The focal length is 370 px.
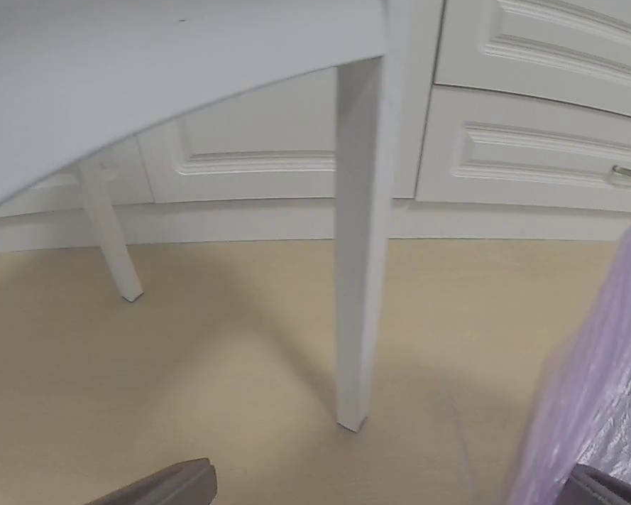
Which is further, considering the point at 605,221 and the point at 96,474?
the point at 605,221

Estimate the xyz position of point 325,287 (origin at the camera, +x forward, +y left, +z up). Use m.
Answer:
(0.535, -0.014, -0.050)

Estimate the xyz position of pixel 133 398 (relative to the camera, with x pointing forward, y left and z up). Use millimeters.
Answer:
(397, 219, -166)

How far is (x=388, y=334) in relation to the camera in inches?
18.18

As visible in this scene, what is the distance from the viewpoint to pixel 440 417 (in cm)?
36.4

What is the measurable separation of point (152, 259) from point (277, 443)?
1.241 ft

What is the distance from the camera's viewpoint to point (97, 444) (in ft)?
1.149

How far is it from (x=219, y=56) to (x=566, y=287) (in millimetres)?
616

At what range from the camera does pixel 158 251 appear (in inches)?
23.90

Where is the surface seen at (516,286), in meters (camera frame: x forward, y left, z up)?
(0.519, -0.313, -0.050)

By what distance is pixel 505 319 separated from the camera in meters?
0.469

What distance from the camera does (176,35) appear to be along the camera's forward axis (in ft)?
0.234

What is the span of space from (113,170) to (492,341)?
594 millimetres

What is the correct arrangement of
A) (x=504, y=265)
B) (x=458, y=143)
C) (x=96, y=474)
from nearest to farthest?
(x=96, y=474), (x=458, y=143), (x=504, y=265)

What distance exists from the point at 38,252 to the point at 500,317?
80.5cm

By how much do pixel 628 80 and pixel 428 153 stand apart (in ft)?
1.084

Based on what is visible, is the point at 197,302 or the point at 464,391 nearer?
the point at 464,391

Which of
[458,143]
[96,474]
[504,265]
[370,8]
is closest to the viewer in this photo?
[370,8]

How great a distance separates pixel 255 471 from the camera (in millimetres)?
329

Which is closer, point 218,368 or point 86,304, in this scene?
point 218,368

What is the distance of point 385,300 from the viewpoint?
1.675ft

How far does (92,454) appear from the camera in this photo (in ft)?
1.115

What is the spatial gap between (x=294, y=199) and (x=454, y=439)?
402 mm
